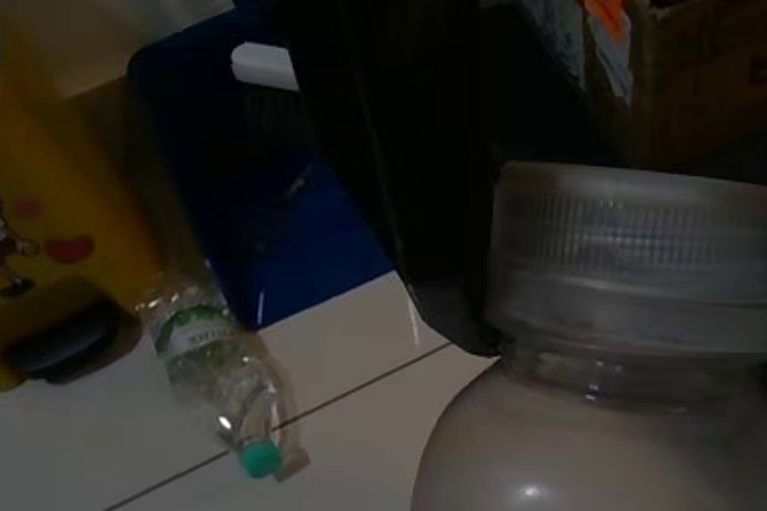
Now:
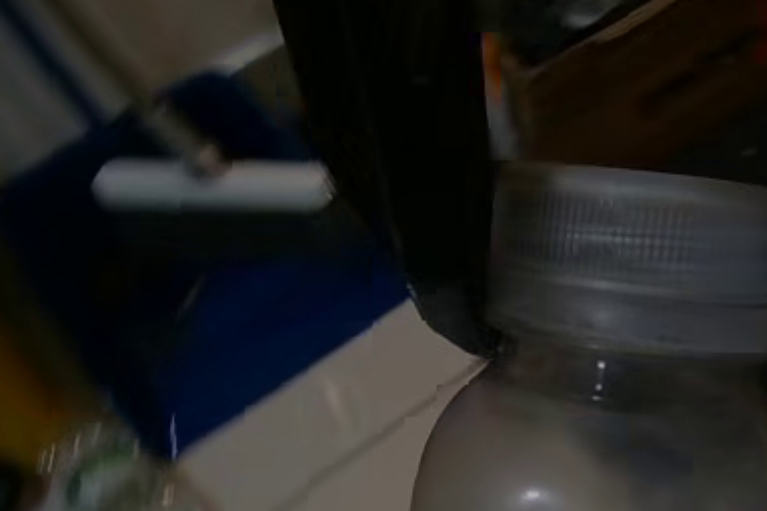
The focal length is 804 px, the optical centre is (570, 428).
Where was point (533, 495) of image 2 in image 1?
moved
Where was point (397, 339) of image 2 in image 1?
hidden
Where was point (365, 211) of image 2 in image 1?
on the gripper
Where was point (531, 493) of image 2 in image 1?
moved
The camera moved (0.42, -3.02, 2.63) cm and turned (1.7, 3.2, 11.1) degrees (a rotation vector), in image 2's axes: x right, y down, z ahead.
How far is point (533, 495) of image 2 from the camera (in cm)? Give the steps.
Match in image 1: it moved, so can't triangulate
Depth by eye ≈ 9.2 cm
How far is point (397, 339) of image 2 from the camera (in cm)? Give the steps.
Match in image 1: hidden, so can't triangulate
Depth by eye ≈ 64.8 cm
